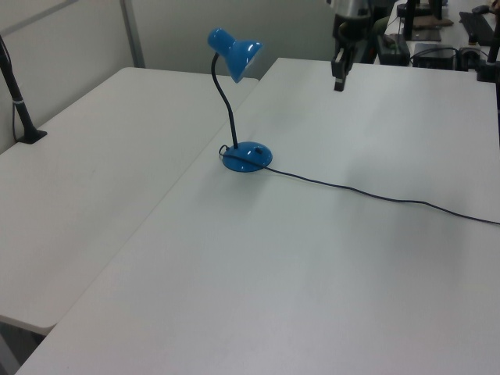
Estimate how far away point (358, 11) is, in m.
1.020
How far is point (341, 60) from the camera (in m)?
1.069
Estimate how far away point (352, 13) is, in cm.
102.4
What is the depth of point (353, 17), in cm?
104.0
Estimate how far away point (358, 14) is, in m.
1.025
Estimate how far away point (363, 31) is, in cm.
106.1
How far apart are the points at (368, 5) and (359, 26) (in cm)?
4.6
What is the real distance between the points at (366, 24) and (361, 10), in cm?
4.5
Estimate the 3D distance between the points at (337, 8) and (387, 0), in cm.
15.8
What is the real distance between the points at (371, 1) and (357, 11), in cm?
9.2
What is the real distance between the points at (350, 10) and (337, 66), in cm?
12.4
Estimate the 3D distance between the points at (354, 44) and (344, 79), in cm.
8.1
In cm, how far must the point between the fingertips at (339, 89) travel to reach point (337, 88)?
1.7
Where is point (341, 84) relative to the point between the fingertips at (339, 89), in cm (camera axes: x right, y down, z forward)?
0.2, -0.7, -1.9
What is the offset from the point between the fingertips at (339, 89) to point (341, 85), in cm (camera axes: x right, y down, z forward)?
-0.1, -0.5, -2.3
